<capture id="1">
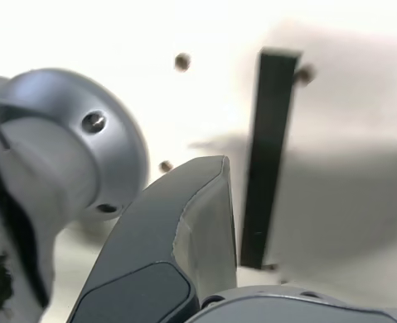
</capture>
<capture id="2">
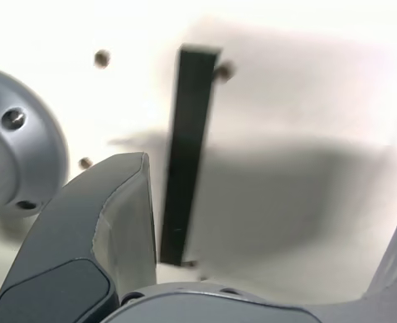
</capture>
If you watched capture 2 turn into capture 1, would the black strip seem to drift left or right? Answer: Right
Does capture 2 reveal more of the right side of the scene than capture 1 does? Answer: Yes
